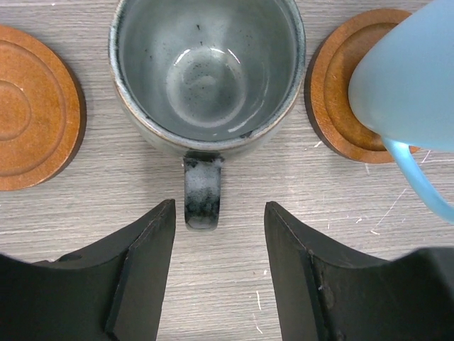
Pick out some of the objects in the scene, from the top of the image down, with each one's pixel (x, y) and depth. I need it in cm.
1. round wooden coaster: [330, 71]; 19.7 cm
2. gray ceramic mug: [207, 83]; 19.1 cm
3. light blue mug: [402, 90]; 13.6 cm
4. round wooden coaster: [42, 113]; 18.9 cm

